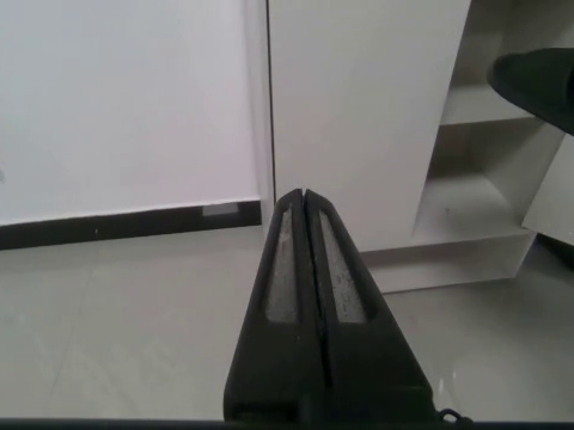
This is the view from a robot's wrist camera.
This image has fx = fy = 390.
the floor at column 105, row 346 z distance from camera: 0.613 m
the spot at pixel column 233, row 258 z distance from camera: 0.749 m
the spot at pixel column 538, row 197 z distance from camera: 0.606 m
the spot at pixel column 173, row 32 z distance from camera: 0.592 m
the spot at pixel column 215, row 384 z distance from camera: 0.575 m
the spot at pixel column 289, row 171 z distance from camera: 0.501 m
